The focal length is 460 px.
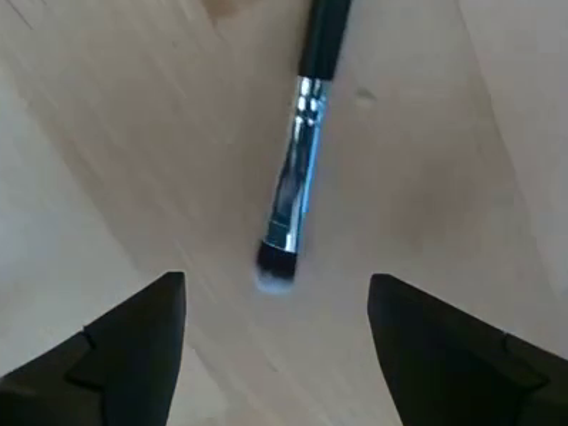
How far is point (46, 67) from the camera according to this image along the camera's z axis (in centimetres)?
9.9

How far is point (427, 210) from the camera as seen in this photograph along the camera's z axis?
11.7cm

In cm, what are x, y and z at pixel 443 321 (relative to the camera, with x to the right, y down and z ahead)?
(2.7, 1.8, 8.2)

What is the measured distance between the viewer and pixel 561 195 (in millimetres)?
118

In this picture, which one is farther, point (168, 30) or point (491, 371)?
point (168, 30)

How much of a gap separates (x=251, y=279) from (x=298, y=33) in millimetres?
62

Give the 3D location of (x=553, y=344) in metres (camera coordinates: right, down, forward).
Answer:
(0.074, 0.036, 0.135)

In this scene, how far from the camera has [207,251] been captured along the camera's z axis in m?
0.118

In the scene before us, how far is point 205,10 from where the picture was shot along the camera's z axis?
97 mm

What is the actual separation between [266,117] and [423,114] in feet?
0.116

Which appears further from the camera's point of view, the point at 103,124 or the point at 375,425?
the point at 375,425

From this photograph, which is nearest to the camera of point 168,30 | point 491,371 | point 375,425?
point 491,371

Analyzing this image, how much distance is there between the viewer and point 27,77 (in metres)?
0.099

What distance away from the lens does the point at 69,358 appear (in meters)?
0.063

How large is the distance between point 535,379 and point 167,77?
87 millimetres

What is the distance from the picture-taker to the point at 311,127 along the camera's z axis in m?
0.107

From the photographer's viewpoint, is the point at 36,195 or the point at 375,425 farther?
the point at 375,425

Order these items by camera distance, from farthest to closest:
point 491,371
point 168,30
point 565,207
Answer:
point 565,207
point 168,30
point 491,371

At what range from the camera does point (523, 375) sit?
0.211ft

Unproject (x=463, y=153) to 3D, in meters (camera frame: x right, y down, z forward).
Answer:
(0.042, -0.014, 0.113)

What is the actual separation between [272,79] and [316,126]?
0.048 ft

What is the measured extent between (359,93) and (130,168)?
0.056 metres

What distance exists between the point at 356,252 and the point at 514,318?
1.92 inches
